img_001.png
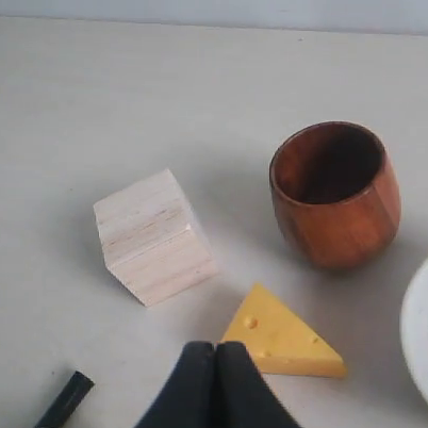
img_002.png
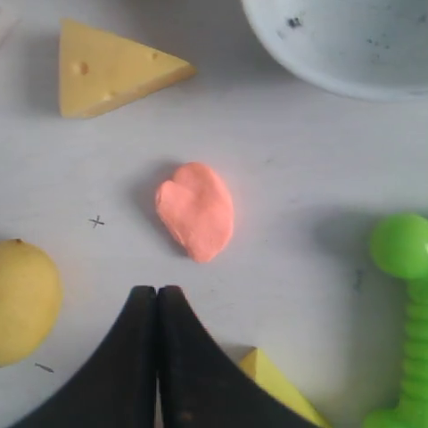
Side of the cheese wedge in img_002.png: left.
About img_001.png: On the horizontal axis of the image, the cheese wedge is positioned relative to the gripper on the right.
